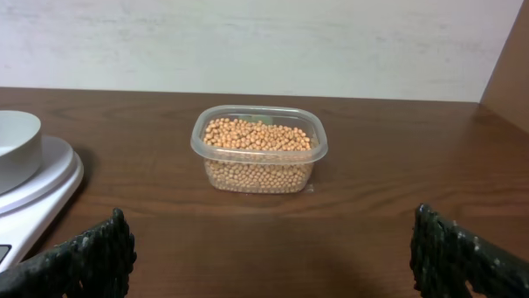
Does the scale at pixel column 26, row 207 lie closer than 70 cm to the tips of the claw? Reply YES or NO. YES
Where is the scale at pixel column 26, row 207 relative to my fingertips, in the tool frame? left 24.0 cm, then down 10.7 cm, then forward 15.2 cm
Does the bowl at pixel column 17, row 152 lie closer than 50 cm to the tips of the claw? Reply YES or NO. YES
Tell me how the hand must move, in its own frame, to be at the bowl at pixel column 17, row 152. left 23.6 cm, then down 5.0 cm, then forward 16.2 cm
